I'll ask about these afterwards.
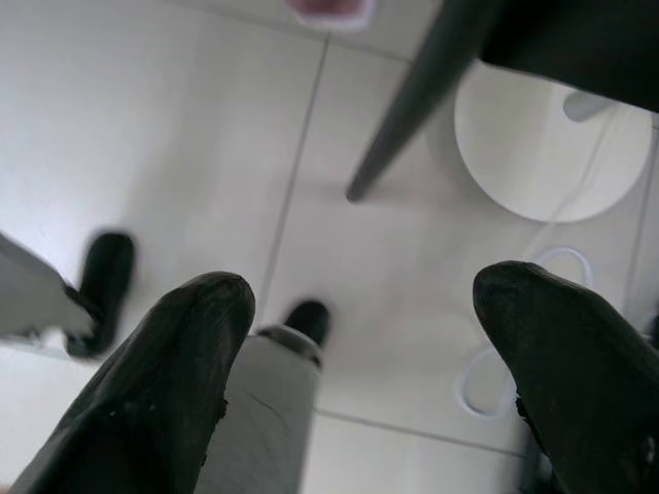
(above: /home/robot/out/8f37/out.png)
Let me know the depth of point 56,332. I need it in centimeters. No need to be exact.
Roughly 61 cm
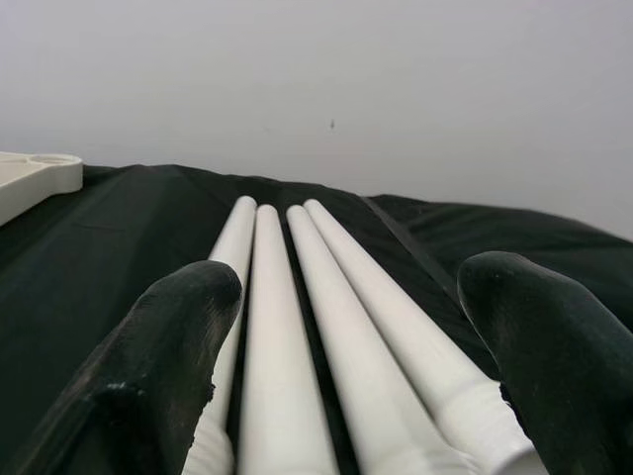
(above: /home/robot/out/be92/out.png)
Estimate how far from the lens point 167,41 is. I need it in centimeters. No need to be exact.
Roughly 55 cm
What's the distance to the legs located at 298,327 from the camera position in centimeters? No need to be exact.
Roughly 24 cm
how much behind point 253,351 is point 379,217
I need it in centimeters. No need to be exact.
Roughly 33 cm
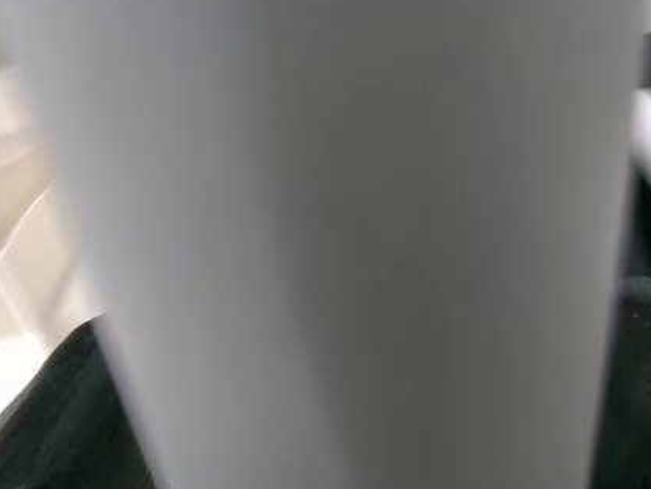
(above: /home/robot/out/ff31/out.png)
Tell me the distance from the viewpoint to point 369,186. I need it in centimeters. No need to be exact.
Roughly 5 cm
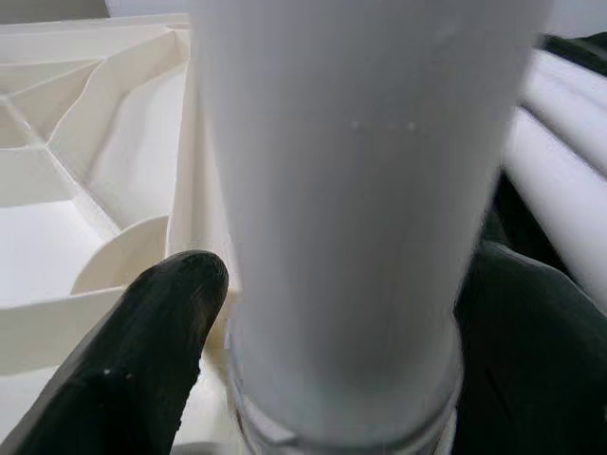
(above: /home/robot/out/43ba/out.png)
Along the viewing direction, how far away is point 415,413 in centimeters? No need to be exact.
Roughly 6 cm
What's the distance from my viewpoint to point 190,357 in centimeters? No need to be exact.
Roughly 7 cm
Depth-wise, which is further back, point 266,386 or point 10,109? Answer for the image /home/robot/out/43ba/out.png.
Point 10,109
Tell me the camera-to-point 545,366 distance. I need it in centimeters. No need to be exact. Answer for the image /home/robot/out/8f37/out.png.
Roughly 8 cm
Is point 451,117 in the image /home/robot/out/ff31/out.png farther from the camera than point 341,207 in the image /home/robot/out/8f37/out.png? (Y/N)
N
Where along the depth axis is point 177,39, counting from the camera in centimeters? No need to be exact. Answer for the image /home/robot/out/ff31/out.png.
Roughly 4 cm
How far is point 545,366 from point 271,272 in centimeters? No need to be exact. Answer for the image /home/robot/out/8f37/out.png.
Roughly 56 cm
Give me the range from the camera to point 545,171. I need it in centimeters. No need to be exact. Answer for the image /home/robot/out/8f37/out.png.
Roughly 63 cm
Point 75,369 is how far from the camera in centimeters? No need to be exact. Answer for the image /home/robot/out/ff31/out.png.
Roughly 7 cm
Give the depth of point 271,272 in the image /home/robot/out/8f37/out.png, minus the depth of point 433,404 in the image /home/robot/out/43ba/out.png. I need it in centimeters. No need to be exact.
56 cm
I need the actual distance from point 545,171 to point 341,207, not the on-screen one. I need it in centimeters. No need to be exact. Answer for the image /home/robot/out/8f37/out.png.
Roughly 32 cm
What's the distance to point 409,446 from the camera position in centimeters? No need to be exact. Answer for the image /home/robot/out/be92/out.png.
Roughly 15 cm
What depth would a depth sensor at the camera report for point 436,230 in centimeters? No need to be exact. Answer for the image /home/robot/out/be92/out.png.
Roughly 53 cm
